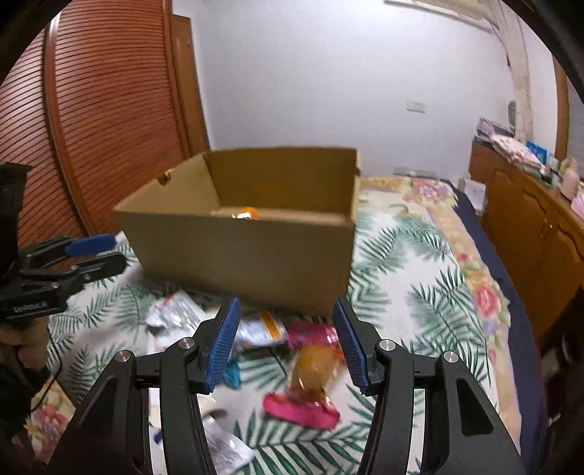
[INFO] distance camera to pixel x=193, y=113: 169.7cm
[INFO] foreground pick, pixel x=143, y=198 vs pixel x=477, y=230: Pixel x=143, y=198
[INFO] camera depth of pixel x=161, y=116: 87.0cm
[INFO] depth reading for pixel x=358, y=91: 145.9cm
